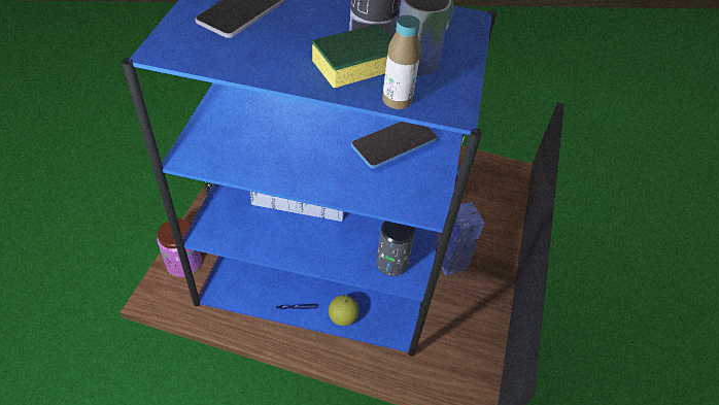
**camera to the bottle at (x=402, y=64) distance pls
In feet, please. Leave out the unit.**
2.5

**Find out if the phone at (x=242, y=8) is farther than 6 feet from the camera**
nope

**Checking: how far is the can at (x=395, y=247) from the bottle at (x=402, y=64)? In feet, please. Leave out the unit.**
1.4

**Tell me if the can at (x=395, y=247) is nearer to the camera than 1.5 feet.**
nope

